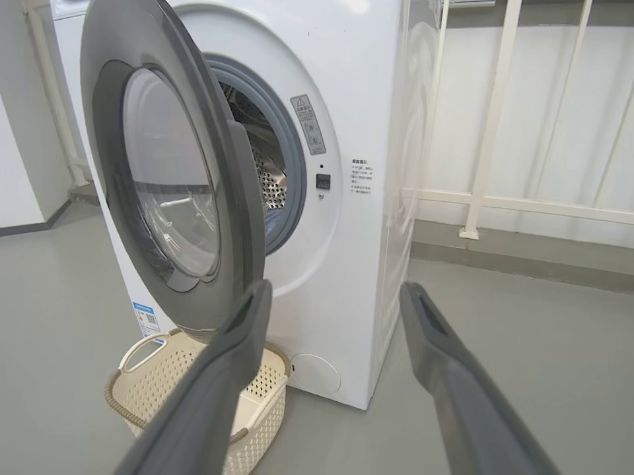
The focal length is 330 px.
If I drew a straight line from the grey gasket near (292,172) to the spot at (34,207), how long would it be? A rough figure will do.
150 cm

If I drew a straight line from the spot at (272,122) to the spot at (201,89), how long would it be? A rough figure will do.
18 cm

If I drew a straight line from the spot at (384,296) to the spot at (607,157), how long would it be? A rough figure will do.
95 cm

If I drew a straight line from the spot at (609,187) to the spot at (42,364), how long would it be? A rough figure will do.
165 cm

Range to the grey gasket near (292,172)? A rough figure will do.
47 cm

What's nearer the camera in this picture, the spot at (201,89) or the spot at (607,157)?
The spot at (201,89)

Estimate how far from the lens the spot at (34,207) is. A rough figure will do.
139 cm

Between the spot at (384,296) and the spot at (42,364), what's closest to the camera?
The spot at (384,296)

